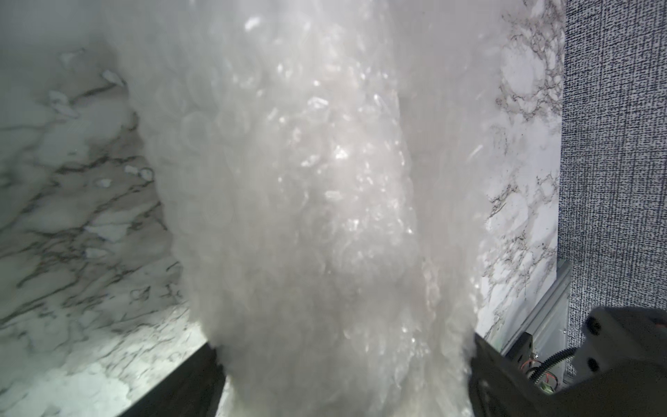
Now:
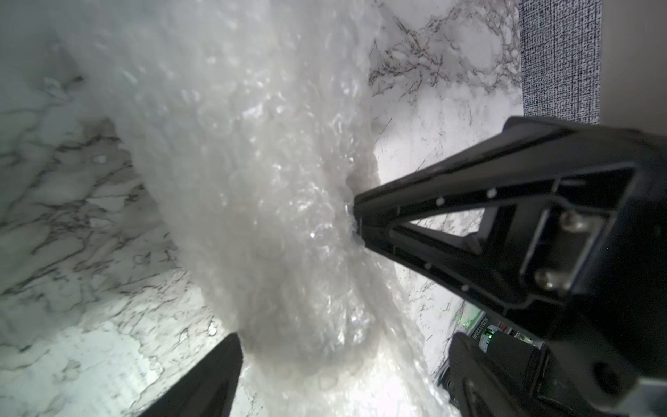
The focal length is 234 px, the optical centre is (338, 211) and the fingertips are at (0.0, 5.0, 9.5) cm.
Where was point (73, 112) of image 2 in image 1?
[79, 130]
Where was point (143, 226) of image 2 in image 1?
[145, 257]
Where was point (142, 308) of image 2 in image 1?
[135, 349]
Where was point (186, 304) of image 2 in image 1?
[184, 344]
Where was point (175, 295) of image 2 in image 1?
[173, 334]
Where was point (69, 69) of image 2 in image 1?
[82, 81]
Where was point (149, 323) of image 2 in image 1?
[141, 364]
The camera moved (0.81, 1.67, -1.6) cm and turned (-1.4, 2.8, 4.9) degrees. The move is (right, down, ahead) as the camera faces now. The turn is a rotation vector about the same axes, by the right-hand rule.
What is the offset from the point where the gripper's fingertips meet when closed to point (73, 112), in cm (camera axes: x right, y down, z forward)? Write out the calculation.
In image 1: (79, 130)
Lens distortion: small
With the camera's turn undone = (79, 130) rotated by (1.4, -2.8, -4.9) degrees = (43, 143)
Disparity in y = 143 - 112 = 31 px
Pixels from centre = 143 - 211 = -68 px
Depth = (focal length × move down - pixels from centre × move ahead) / disparity = (234 × 1.67 - (-68) × (-1.6)) / 31 = (390.78 - 108.8) / 31 = 281.98 / 31 = 9.1 cm
Right of the camera ≈ -10.4 cm
Down from the camera ≈ -3.6 cm
Offset = (right, down, depth) - fingertips = (-10.4, -3.6, 9.1) - (0.0, 5.0, 9.5) = (-10.4, -8.6, -0.4) cm
Would closing now pinch that exact spot? no
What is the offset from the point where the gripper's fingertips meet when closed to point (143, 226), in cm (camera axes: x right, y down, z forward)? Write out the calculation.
In image 1: (145, 257)
Lens distortion: small
With the camera's turn undone = (145, 257) rotated by (1.4, -2.8, -4.9) degrees = (131, 270)
Disparity in y = 270 - 226 = 44 px
Pixels from centre = 270 - 211 = 59 px
Depth = (focal length × move down - pixels from centre × move ahead) / disparity = (234 × 1.67 - 59 × (-1.6)) / 44 = (390.78 - (-94.4)) / 44 = 485.18 / 44 = 11.0 cm
Right of the camera = (x - centre x) × depth / focal length = (143 - 338) × 11.0 / 234 = -9.2 cm
Down from the camera = (y - centre y) × depth / focal length = (226 - 211) × 11.0 / 234 = 0.7 cm
Offset = (right, down, depth) - fingertips = (-9.2, 0.7, 11.0) - (0.0, 5.0, 9.5) = (-9.2, -4.3, 1.5) cm
Would closing now pinch that exact spot? no
